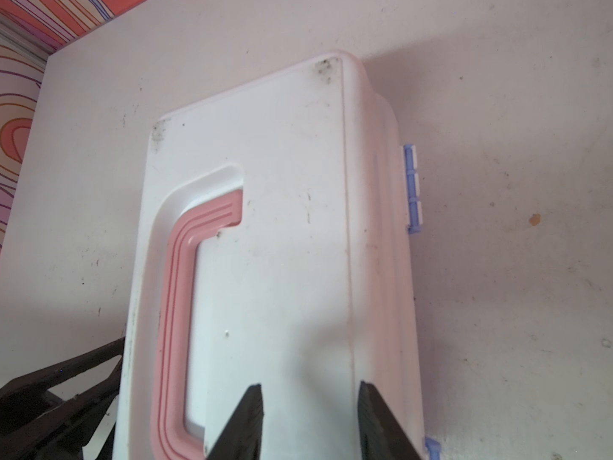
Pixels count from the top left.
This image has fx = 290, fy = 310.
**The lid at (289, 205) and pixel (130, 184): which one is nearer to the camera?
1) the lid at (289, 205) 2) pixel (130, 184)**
1

